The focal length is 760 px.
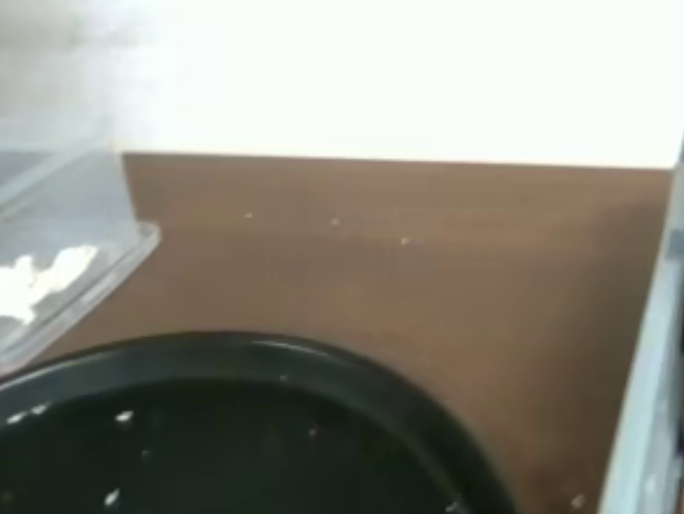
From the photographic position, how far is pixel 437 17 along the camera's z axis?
617mm

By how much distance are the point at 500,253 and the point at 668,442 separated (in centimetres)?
26.6

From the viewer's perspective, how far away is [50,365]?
445 millimetres

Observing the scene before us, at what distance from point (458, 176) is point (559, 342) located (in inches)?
9.86

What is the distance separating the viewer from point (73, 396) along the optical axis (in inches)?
17.36

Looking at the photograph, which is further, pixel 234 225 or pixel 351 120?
pixel 351 120

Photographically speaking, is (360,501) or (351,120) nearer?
(360,501)

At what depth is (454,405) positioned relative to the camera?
0.386 metres

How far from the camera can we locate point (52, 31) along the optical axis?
0.797 metres

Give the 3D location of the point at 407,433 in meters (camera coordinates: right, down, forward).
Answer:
(0.032, 0.086, 0.365)

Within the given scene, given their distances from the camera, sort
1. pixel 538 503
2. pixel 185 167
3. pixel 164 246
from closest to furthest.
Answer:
pixel 538 503 < pixel 164 246 < pixel 185 167

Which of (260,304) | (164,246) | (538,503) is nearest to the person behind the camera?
(538,503)

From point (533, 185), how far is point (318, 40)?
0.753 feet

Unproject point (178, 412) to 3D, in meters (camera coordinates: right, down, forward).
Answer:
(-0.089, 0.085, 0.412)

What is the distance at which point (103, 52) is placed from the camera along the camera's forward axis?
0.783 metres

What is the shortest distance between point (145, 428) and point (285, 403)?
0.252ft

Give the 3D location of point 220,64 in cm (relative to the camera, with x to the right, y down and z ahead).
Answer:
(-11.5, -18.2, 73.1)

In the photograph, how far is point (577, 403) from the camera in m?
0.372

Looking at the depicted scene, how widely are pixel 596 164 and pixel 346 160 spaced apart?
0.224 m

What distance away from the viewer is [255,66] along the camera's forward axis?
715 millimetres

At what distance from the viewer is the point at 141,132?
0.815 meters

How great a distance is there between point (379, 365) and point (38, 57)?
0.612 meters

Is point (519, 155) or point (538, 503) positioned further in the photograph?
point (519, 155)
